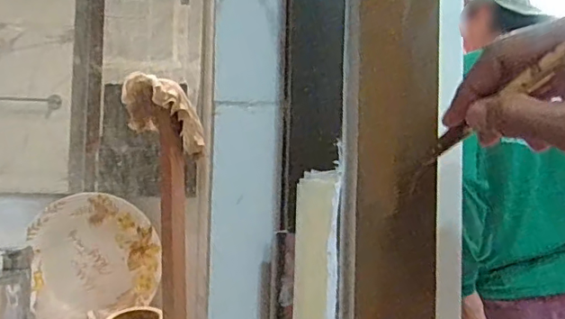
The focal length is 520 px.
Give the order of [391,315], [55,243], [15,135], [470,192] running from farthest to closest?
[15,135]
[470,192]
[55,243]
[391,315]

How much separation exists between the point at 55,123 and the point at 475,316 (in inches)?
73.03

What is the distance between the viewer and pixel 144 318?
0.898 meters

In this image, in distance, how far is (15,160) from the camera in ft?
7.474

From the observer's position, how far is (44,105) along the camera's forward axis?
2225 mm

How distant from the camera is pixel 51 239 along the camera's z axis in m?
0.922

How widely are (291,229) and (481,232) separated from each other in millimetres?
846

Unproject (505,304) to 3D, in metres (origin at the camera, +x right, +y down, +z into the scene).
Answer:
(0.485, 0.314, 1.112)

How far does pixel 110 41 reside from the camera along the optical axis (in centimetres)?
224.9

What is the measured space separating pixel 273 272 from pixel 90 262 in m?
0.664

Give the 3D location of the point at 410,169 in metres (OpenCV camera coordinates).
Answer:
(0.089, 0.007, 0.361)

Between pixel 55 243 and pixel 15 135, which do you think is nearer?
pixel 55 243

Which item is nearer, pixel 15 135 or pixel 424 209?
pixel 424 209

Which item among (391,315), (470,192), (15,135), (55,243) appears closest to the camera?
(391,315)

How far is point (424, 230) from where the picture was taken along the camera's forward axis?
35.6cm

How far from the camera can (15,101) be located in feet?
7.330

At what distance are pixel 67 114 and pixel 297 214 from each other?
6.993 ft

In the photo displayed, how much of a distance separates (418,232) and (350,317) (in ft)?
0.245

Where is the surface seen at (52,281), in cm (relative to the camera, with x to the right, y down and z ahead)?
(-39.5, 21.0, 91.1)

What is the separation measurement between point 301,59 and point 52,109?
208.5 centimetres

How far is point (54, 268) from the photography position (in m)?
0.917

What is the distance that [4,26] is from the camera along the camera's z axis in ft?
7.404

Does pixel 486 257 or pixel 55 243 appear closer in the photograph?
pixel 55 243
